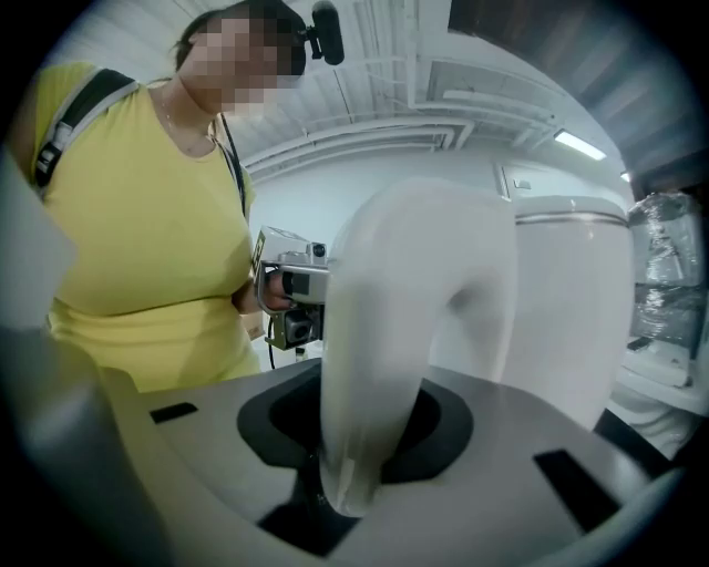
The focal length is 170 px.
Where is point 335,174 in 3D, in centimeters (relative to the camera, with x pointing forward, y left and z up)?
(200.7, 29.9, 139.6)

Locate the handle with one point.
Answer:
(404, 332)

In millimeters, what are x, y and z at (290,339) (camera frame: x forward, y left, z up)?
(168, 72, -64)

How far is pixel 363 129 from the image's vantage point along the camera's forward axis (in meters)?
1.404

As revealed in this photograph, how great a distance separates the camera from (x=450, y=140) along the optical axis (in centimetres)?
144.0

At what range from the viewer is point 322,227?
6.895ft

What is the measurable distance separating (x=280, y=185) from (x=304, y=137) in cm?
91.4

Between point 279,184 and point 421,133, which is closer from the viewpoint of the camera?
point 421,133

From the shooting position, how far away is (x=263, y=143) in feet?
5.352

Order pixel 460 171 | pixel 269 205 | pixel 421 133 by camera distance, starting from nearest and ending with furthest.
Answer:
pixel 421 133
pixel 460 171
pixel 269 205

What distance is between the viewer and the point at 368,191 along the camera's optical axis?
1917 mm

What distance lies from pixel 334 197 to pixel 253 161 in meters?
1.242

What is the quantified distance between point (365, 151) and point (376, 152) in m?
0.151

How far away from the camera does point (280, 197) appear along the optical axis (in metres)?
2.243

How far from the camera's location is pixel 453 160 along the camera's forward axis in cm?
162.6

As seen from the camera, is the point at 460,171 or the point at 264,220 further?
the point at 264,220

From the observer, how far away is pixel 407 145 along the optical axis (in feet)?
5.384

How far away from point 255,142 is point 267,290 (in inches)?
100.08
